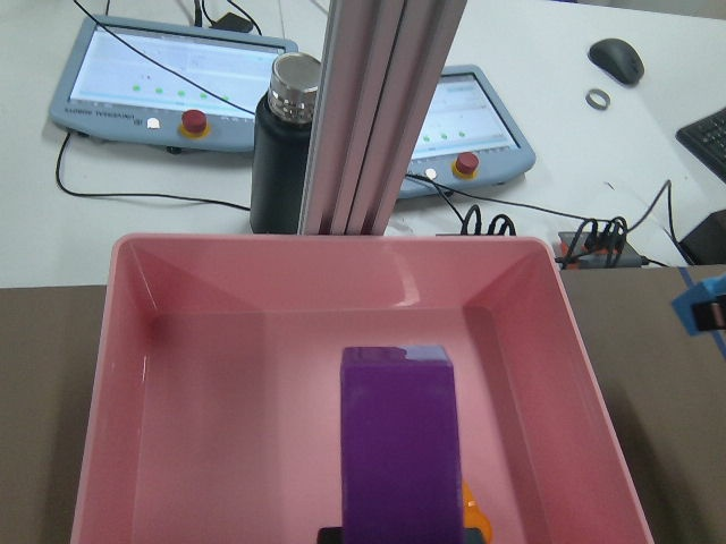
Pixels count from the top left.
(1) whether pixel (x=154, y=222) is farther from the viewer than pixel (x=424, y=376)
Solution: yes
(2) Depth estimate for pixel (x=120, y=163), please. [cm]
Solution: 65.8
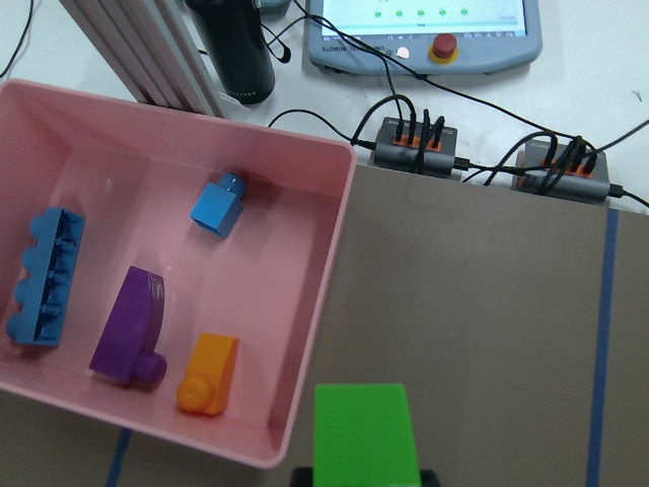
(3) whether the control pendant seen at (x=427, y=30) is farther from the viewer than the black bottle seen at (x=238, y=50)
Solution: yes
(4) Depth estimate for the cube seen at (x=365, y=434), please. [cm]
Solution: 15.3
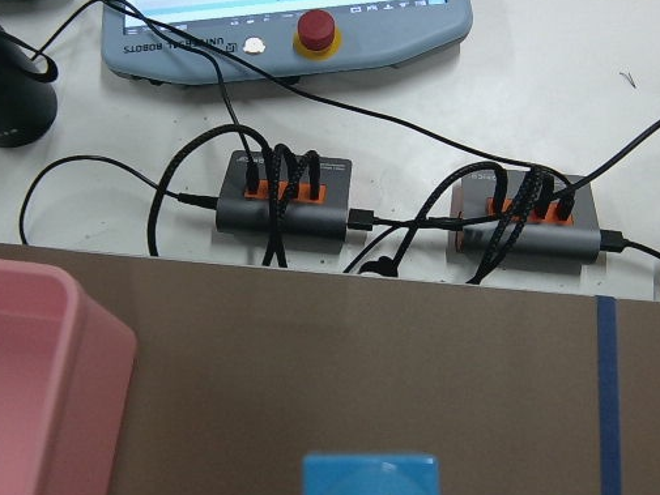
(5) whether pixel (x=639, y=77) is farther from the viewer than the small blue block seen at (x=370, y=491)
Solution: yes
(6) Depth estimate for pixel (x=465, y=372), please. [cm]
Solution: 32.3
